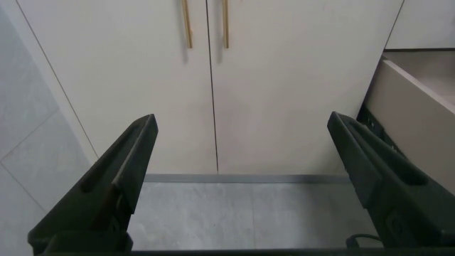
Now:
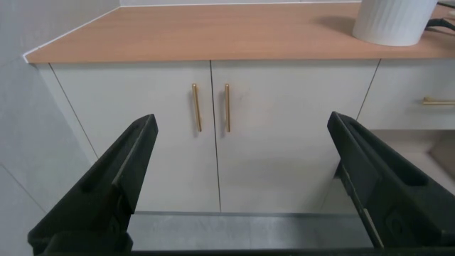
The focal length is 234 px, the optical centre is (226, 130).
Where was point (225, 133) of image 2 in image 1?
[222, 56]
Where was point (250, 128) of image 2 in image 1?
[254, 47]
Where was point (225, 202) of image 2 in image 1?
[222, 161]
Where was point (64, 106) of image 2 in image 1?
[16, 14]
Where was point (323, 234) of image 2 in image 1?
[337, 201]
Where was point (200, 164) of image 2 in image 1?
[192, 104]
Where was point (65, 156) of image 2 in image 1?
[21, 82]
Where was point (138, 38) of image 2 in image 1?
out of view
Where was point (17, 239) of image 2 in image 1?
out of view
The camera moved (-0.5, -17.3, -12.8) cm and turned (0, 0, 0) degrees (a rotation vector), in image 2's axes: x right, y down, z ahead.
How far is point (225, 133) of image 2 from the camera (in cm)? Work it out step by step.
In image 1: (222, 56)
Lens distortion: small
With the camera's turn undone = (222, 56) rotated by (0, 0, 0) degrees = (222, 56)
Shift in y = 56 - 133 = -77 px
Pixels from centre = 56 - 130 = -74 px
Depth = (focal length * move down - pixels from centre * move ahead) / shift = (234 * (-17.3) - (-74) * (-12.8)) / (-77) = (-4048.2 - 947.2) / (-77) = -4995.4 / (-77) = 64.9 cm
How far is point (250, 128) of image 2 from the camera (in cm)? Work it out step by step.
In image 1: (254, 47)
Lens distortion: small
With the camera's turn undone = (254, 47) rotated by (0, 0, 0) degrees = (254, 47)
Shift in y = 47 - 128 = -81 px
Pixels from centre = 47 - 130 = -83 px
Depth = (focal length * move down - pixels from centre * move ahead) / shift = (234 * (-17.3) - (-83) * (-12.8)) / (-81) = (-4048.2 - 1062.4) / (-81) = -5110.6 / (-81) = 63.1 cm
